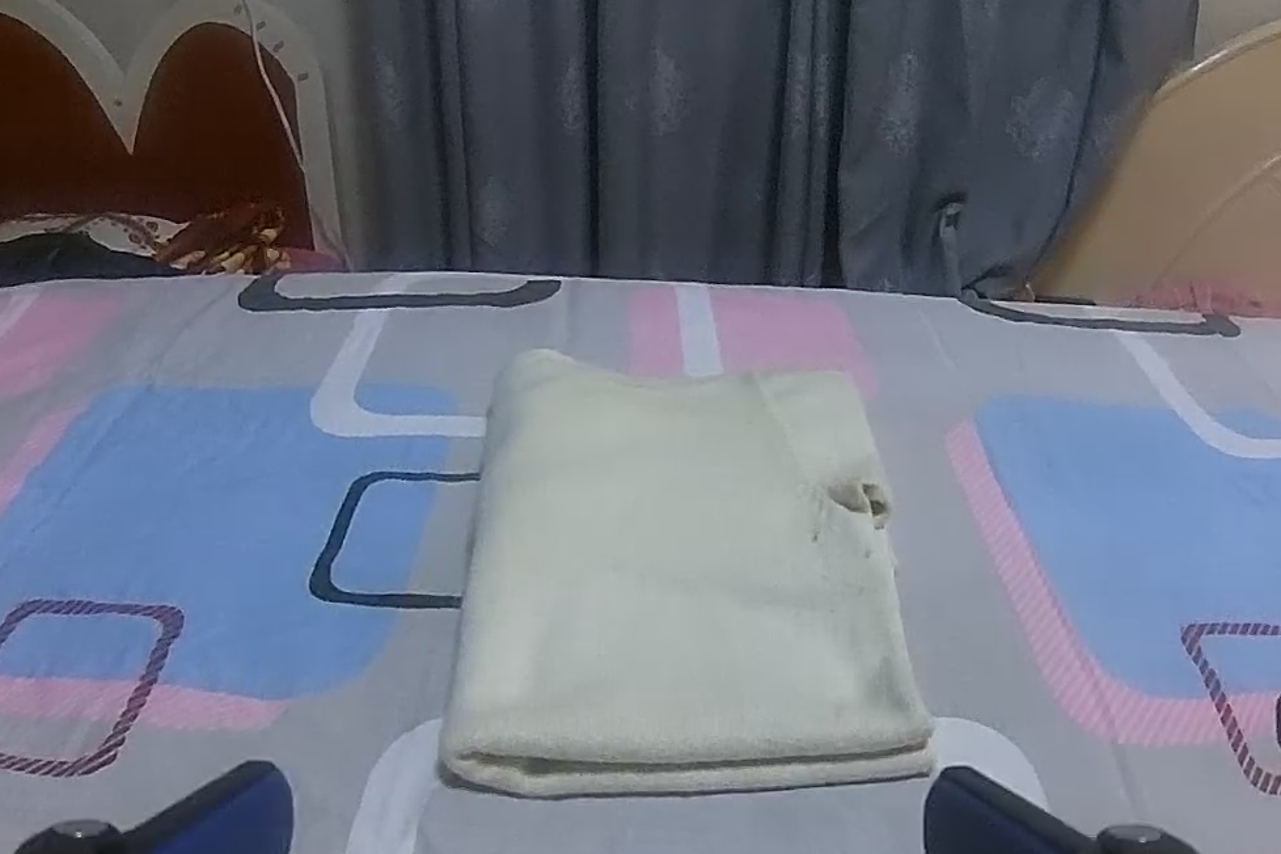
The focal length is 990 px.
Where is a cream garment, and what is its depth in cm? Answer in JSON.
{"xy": [684, 573], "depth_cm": 44.2}
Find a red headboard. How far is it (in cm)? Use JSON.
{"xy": [88, 101], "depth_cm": 144.7}
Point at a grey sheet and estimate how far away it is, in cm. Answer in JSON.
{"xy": [114, 507], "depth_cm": 49.7}
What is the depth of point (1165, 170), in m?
1.380
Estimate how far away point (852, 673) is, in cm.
38.9
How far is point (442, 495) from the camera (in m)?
0.505
